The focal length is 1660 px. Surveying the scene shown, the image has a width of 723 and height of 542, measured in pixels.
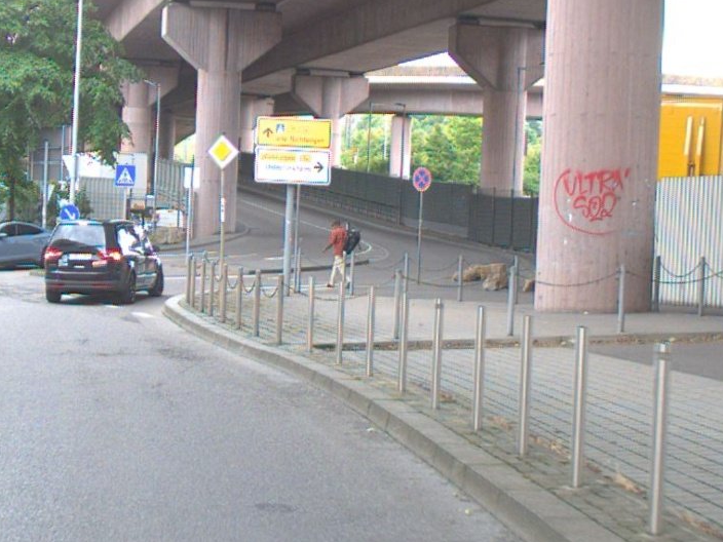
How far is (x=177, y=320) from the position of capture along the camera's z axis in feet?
96.1

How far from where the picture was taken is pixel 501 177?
78111 millimetres

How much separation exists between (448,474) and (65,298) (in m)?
25.3

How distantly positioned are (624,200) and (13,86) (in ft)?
114

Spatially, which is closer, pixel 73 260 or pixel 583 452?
pixel 583 452

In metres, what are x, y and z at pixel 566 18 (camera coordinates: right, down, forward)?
(3.49, -4.11, 28.77)

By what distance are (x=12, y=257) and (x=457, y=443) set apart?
37.4 m

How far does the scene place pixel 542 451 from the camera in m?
11.5

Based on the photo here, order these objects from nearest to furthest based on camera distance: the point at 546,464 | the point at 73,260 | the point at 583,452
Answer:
the point at 546,464 → the point at 583,452 → the point at 73,260

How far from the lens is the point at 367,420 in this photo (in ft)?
48.9

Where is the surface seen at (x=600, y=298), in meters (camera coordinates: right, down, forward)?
(4.02, 0.44, 28.55)

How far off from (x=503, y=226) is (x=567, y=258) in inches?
1779

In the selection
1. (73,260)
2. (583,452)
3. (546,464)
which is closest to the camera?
(546,464)

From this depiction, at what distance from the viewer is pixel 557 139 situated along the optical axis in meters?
28.9

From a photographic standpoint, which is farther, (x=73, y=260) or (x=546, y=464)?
(x=73, y=260)

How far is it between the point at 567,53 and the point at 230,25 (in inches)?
1874

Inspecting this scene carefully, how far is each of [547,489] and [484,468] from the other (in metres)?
1.04

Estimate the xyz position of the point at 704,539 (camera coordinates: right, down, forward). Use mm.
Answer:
(1639, 1233, 8199)

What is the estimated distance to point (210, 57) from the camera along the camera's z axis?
74.9 m

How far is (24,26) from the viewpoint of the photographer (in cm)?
5985

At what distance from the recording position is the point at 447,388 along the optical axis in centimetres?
1702

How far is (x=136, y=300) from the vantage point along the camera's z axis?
3535cm
